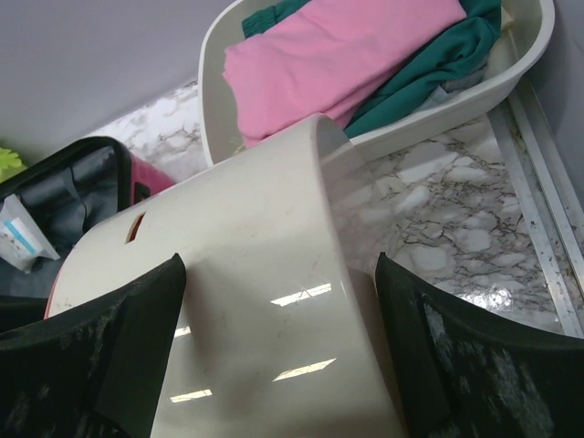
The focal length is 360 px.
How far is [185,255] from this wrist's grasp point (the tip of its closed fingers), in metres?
0.040

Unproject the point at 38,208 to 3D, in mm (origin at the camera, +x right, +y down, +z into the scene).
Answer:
(-390, -19, 539)

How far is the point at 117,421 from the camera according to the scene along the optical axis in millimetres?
93

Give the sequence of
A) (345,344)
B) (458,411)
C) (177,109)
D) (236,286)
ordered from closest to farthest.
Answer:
(458,411), (345,344), (236,286), (177,109)

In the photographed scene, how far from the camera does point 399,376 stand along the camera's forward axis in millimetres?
119

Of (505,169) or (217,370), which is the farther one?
(505,169)

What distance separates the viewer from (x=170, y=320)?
0.432 ft

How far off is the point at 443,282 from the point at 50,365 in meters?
0.327

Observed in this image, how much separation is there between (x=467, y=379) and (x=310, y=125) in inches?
4.48

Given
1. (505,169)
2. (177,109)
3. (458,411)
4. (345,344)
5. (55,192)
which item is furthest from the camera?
(177,109)

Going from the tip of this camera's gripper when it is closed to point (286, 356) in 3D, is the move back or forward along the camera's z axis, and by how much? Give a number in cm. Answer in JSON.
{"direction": "back", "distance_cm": 3.0}

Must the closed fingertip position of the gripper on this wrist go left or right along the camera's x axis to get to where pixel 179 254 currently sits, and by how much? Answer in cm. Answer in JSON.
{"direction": "left", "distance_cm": 4.3}

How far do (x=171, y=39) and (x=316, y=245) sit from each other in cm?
52.8

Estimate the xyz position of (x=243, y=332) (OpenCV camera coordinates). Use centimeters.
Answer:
(-1.8, 4.0, 12.8)

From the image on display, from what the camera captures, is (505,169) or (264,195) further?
(505,169)

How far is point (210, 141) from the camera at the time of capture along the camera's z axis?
0.423m

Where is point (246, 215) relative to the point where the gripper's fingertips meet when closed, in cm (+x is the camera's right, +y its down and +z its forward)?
(-1.3, -2.2, -0.5)

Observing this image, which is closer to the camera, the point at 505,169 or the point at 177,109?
the point at 505,169

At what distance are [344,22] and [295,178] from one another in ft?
0.847

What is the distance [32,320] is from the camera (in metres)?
0.269

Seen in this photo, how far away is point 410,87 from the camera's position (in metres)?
0.289

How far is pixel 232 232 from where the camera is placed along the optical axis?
14.4 cm

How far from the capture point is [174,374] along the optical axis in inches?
5.41

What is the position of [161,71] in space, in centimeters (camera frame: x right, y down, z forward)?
(-21.8, -24.6, 58.6)

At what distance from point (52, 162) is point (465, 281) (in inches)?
21.46

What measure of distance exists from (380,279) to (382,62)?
216 millimetres

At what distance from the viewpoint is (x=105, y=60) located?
0.555 metres
